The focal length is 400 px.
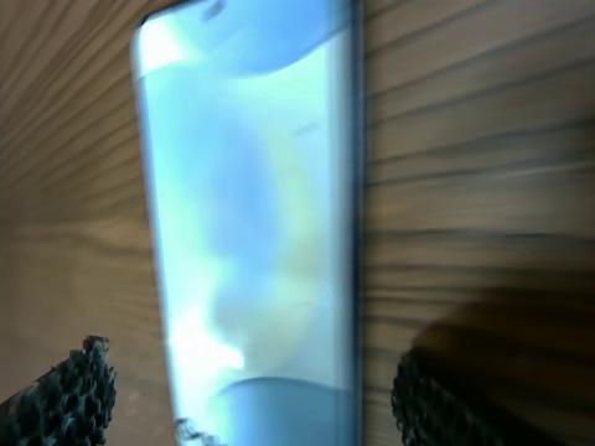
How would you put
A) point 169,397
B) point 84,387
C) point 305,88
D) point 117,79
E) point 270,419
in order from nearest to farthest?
point 84,387, point 305,88, point 270,419, point 117,79, point 169,397

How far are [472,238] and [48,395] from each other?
87 millimetres

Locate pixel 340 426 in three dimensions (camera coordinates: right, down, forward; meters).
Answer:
(0.011, 0.055, 0.109)

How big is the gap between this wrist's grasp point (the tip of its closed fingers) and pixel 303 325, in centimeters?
1.8

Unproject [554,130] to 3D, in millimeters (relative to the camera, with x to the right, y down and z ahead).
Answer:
(47, -17, 78)

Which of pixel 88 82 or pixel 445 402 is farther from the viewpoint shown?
pixel 88 82

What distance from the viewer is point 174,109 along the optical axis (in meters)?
0.119

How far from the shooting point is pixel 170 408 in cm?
16.8

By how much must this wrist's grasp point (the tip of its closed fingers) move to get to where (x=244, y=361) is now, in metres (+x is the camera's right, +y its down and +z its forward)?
(-0.008, 0.008, 0.029)

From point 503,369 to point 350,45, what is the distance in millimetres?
78

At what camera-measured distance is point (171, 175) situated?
125 mm

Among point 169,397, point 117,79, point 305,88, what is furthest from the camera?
point 169,397

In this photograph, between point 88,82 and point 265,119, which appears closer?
point 265,119

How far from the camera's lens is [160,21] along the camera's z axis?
0.116m

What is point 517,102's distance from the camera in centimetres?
8.0

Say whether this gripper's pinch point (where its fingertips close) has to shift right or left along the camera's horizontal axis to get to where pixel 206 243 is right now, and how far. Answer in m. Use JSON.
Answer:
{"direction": "left", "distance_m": 0.020}

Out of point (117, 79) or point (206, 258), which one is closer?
point (206, 258)

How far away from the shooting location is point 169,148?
0.405 ft

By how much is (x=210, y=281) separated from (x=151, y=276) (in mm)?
44

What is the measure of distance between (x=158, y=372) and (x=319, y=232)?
113mm

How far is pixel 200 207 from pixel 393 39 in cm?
7.0

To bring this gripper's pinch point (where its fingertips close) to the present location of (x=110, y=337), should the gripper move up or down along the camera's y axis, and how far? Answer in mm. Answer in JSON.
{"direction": "down", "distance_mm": 20}

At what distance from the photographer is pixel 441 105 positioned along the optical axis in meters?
0.088

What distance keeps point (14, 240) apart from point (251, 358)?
194 millimetres

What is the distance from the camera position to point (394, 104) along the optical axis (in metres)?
0.093

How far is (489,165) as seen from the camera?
0.085 metres

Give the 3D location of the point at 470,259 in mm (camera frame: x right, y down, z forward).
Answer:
(37, 8, 91)
